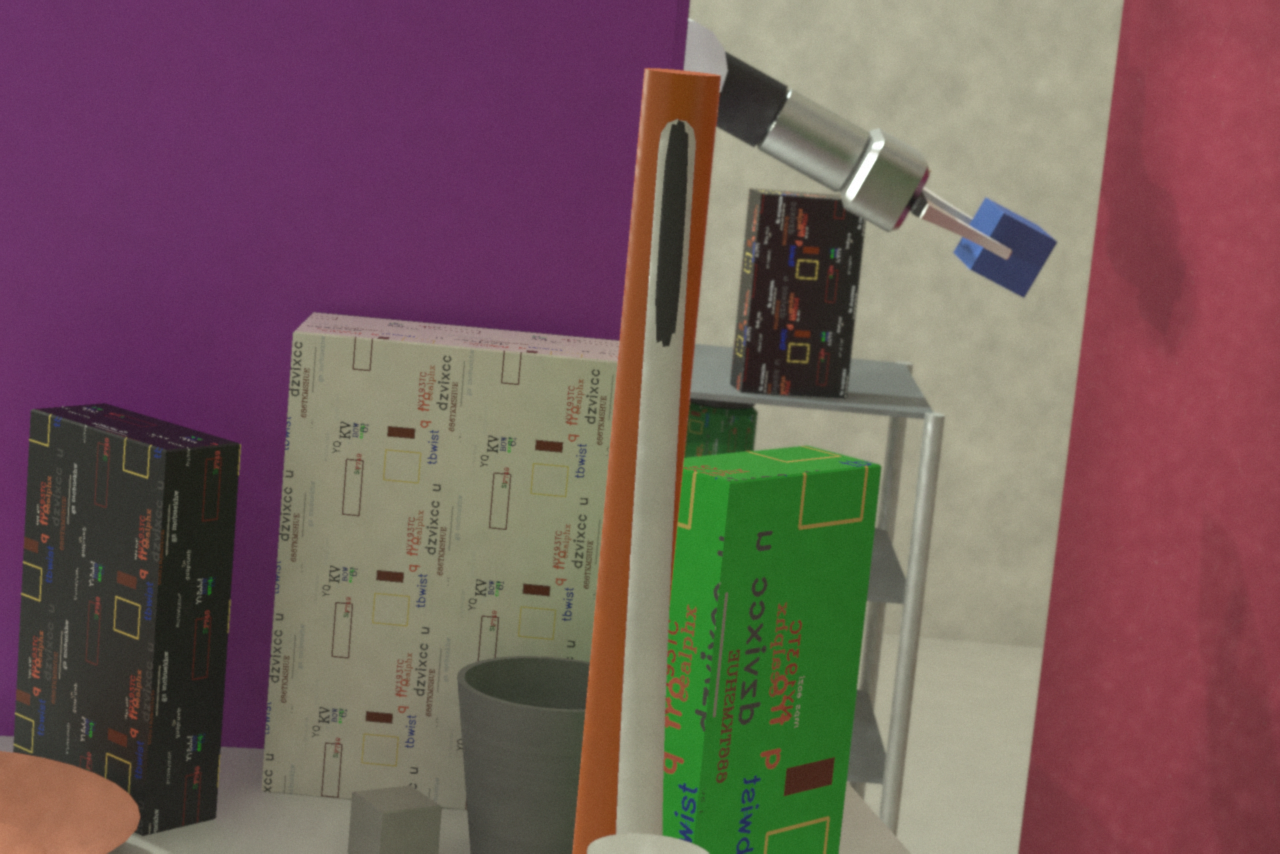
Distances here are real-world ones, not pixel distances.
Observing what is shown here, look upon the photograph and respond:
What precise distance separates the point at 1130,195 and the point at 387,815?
948mm

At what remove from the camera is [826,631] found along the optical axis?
102.2 cm

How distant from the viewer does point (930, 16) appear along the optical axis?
4.503 metres

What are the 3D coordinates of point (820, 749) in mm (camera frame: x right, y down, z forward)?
(71, 127, 1033)

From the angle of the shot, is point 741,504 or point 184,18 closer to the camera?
point 741,504

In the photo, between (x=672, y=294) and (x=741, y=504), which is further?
(x=741, y=504)

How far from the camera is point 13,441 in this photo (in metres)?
1.151

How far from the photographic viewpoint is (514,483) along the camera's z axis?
3.632ft

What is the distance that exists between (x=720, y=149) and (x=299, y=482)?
3.487m

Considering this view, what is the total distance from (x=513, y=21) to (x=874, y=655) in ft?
4.748

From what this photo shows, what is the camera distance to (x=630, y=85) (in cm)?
115.5

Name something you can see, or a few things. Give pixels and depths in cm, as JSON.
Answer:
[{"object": "cup", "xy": [522, 752], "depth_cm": 103.5}]

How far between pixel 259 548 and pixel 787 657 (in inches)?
11.16

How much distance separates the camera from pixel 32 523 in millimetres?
1099

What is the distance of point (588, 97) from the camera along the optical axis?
1154 millimetres

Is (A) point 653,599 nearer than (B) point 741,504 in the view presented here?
Yes

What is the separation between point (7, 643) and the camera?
116.8 cm

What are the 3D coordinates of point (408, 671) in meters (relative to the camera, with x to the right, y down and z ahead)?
(-0.099, 0.105, 1.122)
